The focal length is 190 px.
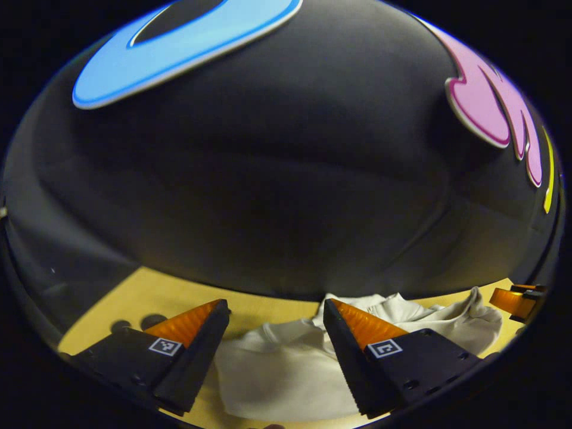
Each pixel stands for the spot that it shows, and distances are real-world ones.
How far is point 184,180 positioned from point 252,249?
9.4 cm

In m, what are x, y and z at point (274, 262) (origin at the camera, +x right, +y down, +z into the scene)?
(-0.011, 0.055, 0.186)

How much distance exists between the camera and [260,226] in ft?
0.509

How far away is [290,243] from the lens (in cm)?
16.5

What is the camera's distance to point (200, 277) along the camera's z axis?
0.233 meters

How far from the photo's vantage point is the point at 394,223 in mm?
139

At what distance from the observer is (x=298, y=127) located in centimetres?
10.2

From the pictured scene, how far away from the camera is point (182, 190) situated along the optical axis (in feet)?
0.447

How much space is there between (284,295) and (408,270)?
16.4 cm

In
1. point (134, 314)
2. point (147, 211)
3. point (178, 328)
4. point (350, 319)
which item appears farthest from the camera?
point (134, 314)

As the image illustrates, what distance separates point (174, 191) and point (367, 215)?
0.157 metres

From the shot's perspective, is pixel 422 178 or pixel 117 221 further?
pixel 117 221

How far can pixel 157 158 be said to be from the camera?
0.386ft

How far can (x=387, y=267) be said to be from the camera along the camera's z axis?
0.178 meters

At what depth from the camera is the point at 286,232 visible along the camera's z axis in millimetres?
157

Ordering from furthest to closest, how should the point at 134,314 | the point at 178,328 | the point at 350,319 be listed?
the point at 134,314 > the point at 350,319 > the point at 178,328

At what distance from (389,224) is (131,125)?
228 millimetres

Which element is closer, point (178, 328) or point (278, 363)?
point (178, 328)

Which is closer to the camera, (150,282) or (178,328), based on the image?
(178,328)

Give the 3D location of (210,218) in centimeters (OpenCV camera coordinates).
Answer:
(-6.5, 0.3, 15.4)

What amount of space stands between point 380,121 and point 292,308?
11.59 inches

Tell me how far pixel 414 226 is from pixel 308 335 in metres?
0.210

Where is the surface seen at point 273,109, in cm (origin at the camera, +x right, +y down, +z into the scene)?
(-0.7, -7.0, 9.6)
